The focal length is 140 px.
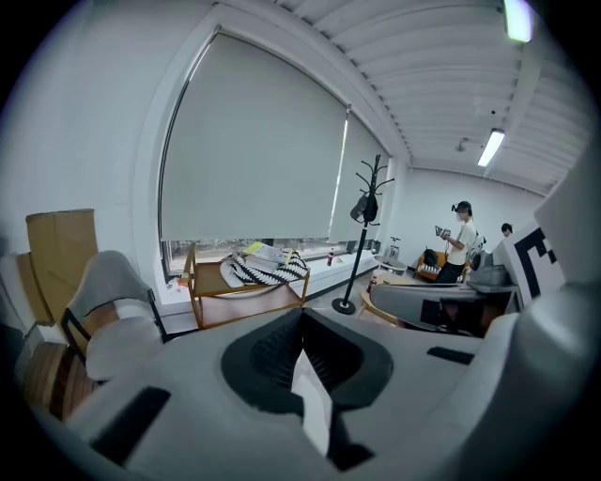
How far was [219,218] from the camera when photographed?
980mm

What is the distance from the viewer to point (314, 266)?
1.767 metres

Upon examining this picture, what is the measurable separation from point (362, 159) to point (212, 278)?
7.712 feet

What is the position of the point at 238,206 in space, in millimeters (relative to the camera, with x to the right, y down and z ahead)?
(-484, -277, 1044)

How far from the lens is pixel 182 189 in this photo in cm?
76.0

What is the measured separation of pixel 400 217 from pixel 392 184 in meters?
0.999

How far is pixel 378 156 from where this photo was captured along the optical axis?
1.173 m

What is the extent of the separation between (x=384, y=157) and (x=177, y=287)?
3.552m

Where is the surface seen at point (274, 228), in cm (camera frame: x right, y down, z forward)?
(-23.5, -11.9, 131.3)

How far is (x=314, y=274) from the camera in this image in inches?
62.16

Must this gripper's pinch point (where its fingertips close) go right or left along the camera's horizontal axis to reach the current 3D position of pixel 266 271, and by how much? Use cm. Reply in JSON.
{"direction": "left", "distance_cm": 17.7}

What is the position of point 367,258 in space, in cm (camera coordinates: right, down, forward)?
(127.3, 32.7, 249.3)

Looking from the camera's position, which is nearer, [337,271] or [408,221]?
[337,271]

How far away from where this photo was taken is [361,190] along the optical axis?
4.594 feet

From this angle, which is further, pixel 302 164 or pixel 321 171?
pixel 321 171

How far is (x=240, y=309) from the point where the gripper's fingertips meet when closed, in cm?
83.9

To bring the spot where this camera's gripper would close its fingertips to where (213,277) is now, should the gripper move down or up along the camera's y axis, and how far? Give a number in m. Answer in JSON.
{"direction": "down", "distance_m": 0.140}

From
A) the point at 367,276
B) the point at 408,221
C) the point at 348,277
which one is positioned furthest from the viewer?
the point at 408,221

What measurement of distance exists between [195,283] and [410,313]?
0.797 meters

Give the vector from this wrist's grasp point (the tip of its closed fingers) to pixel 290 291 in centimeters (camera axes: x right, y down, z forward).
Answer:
(-7.6, 32.9, 92.9)

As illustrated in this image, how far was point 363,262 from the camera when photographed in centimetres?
242.6

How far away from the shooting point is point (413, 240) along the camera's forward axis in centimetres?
287.8

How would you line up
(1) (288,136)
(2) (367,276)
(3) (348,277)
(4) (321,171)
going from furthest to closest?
(2) (367,276)
(3) (348,277)
(4) (321,171)
(1) (288,136)

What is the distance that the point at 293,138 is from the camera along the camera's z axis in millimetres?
1137

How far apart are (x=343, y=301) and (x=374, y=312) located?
58.4cm

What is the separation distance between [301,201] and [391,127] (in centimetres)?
210.6

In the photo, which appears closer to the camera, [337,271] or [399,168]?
[337,271]
